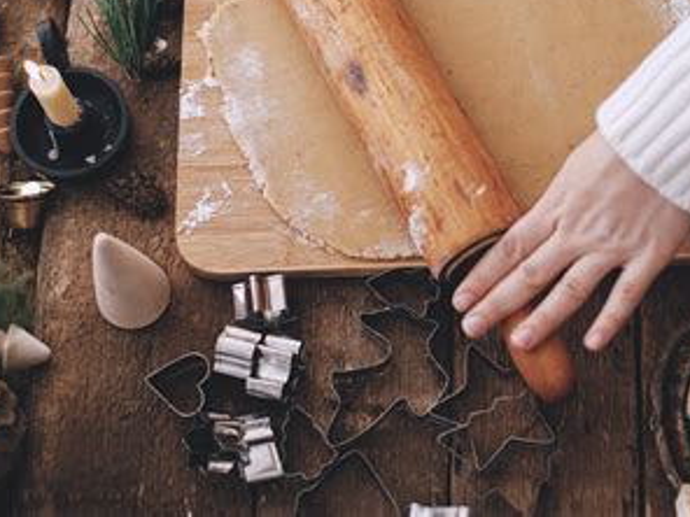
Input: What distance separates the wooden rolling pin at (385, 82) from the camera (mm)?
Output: 1186
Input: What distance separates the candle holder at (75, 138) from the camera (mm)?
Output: 1249
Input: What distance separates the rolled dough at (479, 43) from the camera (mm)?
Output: 1265
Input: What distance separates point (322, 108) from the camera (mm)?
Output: 1251
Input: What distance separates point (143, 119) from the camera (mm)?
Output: 1277
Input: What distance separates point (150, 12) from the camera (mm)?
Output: 1283
